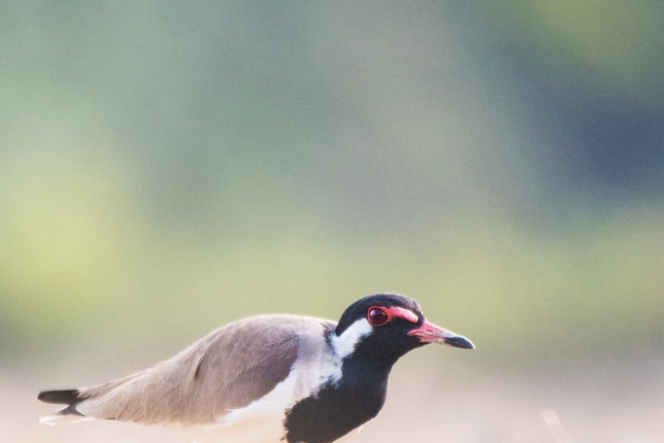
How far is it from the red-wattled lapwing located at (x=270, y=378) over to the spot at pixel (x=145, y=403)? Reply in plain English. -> The vector from the red-wattled lapwing located at (x=270, y=378) to the spot at pixel (x=145, y=403) has a length of 0.15 m.
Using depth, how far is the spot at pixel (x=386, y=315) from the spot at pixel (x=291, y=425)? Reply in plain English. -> The estimated distance from the spot at pixel (x=291, y=425) to the spot at pixel (x=386, y=315) is 0.11 m.
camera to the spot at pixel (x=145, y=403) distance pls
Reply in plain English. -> From the viewpoint of this photo, the spot at pixel (x=145, y=403) is 1.45 m away.
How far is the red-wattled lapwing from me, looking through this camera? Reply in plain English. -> The distance from the camera to the red-wattled lapwing is 1.34 m.
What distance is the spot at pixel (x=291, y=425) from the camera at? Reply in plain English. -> Measured from the camera, the spot at pixel (x=291, y=425) is 1.34 m away.
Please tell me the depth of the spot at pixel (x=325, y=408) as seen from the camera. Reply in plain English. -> The range from the camera to the spot at pixel (x=325, y=408) is 1.33 m.
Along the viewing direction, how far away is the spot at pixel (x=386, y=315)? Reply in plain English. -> From where the picture was taken, the spot at pixel (x=386, y=315) is about 1.33 m away.
